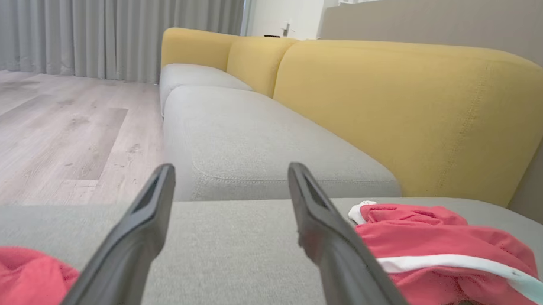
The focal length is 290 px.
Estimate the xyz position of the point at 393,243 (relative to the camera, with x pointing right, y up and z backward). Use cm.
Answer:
(10.8, -8.1, -27.4)

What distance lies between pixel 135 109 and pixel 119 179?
112.7 cm

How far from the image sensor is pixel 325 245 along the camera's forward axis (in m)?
0.082

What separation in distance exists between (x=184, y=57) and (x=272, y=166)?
226.0 centimetres

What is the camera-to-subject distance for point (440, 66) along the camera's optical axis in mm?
784

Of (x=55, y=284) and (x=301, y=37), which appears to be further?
(x=301, y=37)

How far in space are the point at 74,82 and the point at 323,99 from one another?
261.8 cm

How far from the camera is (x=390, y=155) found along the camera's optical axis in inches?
34.54

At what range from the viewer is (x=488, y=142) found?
2.420 feet

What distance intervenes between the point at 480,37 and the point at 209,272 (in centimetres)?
112.8

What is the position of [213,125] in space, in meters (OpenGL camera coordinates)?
(-0.168, 0.078, -0.823)

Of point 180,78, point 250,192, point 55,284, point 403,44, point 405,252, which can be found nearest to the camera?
point 55,284

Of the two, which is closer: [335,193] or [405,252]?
[405,252]

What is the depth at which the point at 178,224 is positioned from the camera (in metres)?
0.347

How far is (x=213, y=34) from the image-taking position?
2.649 metres

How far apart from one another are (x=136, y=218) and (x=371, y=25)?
1.601m

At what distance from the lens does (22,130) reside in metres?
1.351

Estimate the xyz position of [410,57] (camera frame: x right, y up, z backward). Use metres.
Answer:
(0.394, 0.271, -0.878)

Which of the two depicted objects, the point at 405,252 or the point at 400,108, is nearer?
the point at 405,252

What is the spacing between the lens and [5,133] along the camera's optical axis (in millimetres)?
1295

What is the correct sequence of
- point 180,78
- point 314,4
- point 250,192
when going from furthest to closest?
point 314,4 > point 180,78 > point 250,192

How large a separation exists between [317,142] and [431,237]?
59.6 centimetres

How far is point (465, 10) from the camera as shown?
1.042m
